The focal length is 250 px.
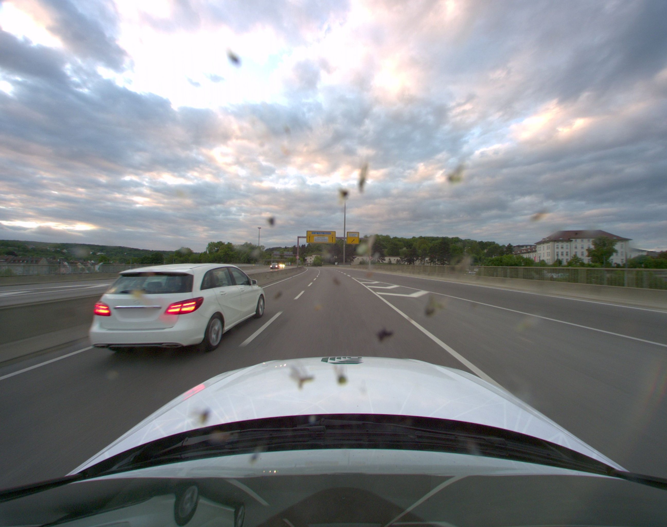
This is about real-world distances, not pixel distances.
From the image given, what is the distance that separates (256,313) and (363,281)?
1374 centimetres

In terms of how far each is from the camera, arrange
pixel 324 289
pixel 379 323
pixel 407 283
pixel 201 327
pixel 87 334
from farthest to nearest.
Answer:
pixel 407 283 > pixel 324 289 > pixel 379 323 > pixel 201 327 > pixel 87 334

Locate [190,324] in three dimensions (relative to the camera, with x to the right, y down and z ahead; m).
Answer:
(-2.24, 0.93, 3.78)

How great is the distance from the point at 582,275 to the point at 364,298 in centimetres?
1219

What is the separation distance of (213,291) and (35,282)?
6.53 m

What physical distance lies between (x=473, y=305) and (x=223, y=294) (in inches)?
320

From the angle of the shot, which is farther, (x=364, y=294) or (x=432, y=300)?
(x=364, y=294)

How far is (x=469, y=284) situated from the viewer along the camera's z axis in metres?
16.7

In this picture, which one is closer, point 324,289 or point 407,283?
point 324,289

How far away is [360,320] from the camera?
6639 millimetres

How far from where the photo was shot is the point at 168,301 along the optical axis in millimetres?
3433

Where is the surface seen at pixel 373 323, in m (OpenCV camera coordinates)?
(0.90, 1.53, 6.33)

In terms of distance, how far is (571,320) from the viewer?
644 cm

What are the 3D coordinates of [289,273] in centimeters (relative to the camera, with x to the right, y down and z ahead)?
(-661, 148, 3368)

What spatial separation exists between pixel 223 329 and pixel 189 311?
4.25ft

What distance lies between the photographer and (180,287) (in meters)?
3.68

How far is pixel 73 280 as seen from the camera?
3.15 m

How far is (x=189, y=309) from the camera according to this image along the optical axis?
373 cm

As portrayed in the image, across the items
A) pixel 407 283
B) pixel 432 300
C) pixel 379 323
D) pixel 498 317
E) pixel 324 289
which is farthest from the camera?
pixel 407 283

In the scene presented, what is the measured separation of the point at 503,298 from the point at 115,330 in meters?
12.1

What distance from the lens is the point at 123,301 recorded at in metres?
3.17

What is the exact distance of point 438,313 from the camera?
739 cm
